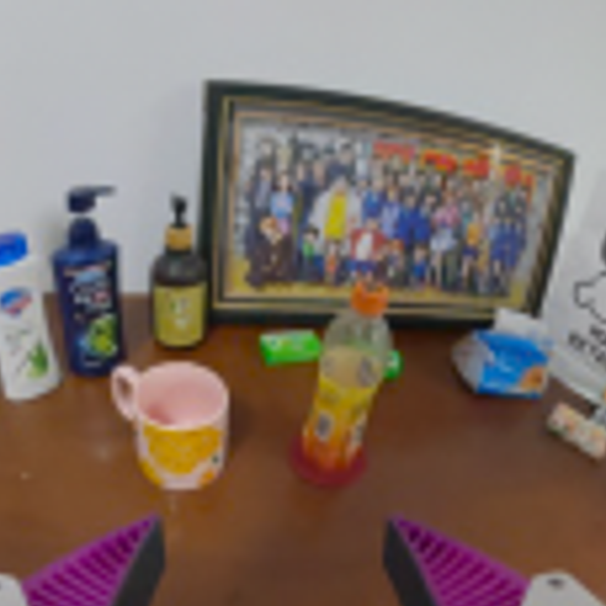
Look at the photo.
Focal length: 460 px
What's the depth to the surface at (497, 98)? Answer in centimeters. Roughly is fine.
68cm
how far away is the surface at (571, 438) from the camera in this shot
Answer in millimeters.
563mm
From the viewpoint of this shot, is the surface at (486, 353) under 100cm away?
Yes
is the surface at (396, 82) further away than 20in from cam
Yes
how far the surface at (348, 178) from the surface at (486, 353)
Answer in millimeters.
319mm
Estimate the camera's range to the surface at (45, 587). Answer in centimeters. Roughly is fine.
8cm
